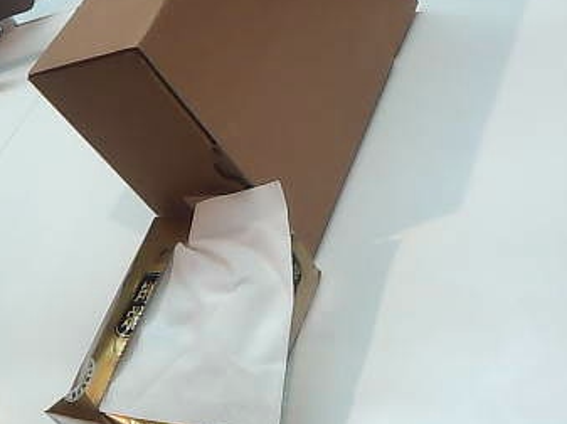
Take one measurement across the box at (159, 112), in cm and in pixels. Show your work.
Real size ≈ 19.5 cm
Edges: (34, 67), (343, 178)
Apparent size = √((343 − 34)² + (178 − 67)²) = 328 px
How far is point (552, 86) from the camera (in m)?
0.44
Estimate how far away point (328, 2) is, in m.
0.47
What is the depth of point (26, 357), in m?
0.54
